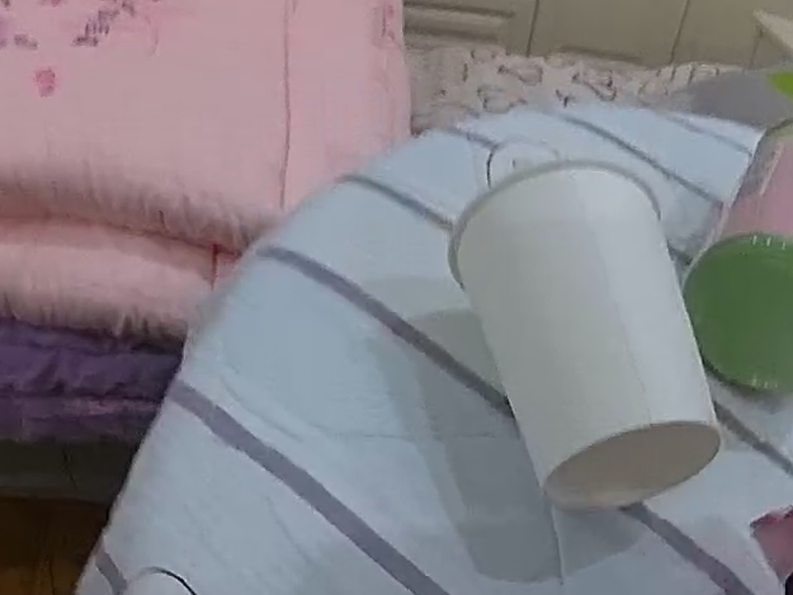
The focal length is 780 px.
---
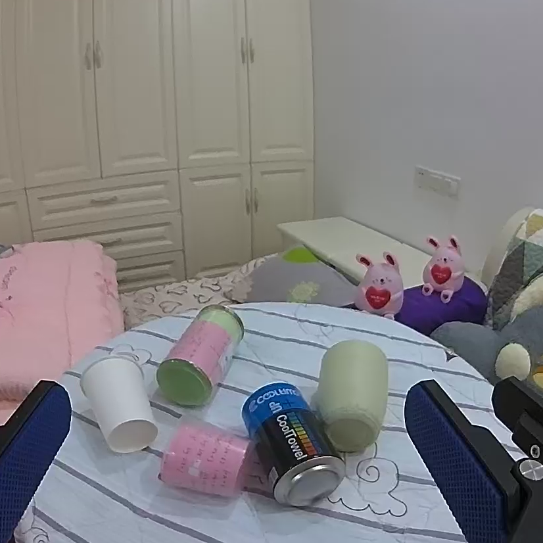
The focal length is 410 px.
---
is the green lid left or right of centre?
left
